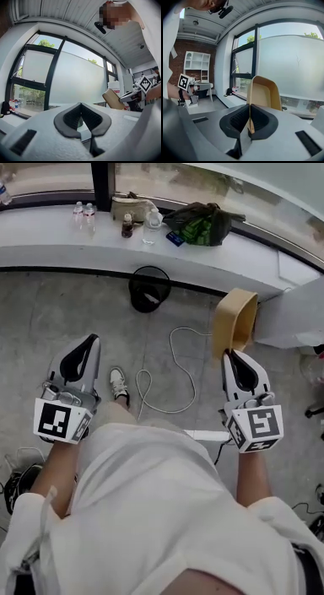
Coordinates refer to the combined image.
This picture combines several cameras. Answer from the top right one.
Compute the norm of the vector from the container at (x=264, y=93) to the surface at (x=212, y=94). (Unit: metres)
Just about 2.522 metres.
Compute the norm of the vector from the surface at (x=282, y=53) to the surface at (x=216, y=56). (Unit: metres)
Just about 2.408 metres.
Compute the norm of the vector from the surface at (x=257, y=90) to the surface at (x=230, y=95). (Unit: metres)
Just about 1.528 metres.
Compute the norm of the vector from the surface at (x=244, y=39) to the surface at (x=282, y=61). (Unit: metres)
Just about 1.350 metres.
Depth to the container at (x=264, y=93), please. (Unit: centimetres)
Around 15.8 centimetres.
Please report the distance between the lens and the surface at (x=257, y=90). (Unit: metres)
0.159 metres, roughly.
